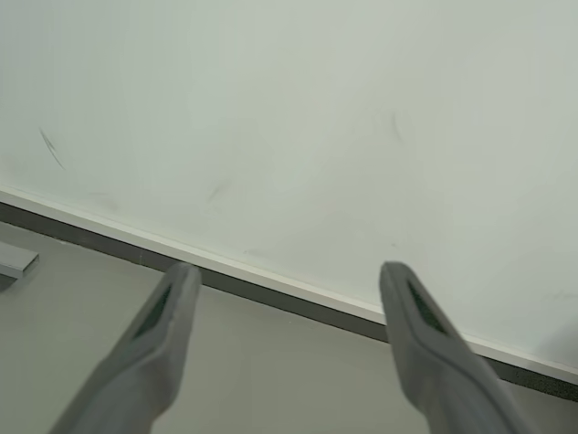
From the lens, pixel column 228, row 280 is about 768 mm away.
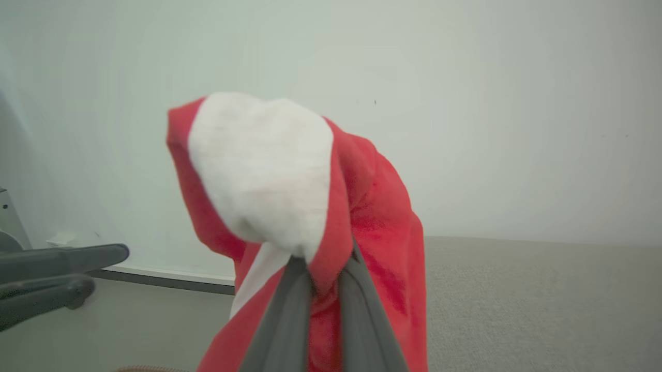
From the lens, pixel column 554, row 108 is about 511 mm away.
